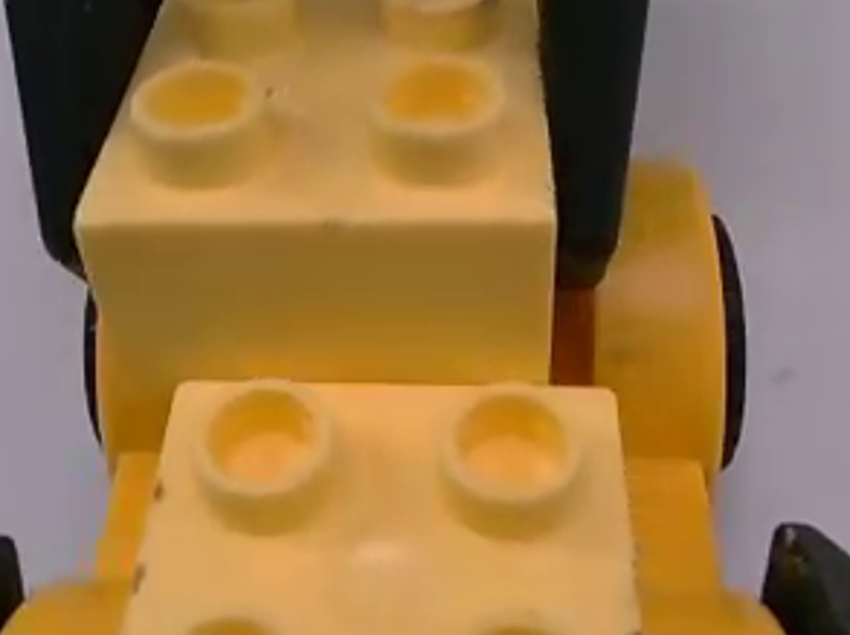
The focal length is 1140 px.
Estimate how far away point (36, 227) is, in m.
0.152
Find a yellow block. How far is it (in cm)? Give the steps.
Location: (659, 320)
Edge pixels: (658, 163), (658, 456)
Apparent size = 456 - 163 = 293 px
Actual size ≈ 2.7 cm
Depth = focal length * actual size / apparent size = 1140 * 2.7 / 293 = 10.5 cm
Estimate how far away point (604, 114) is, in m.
0.081
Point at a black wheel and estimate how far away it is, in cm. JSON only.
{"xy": [723, 242], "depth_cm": 11.0}
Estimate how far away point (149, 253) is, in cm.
7.9
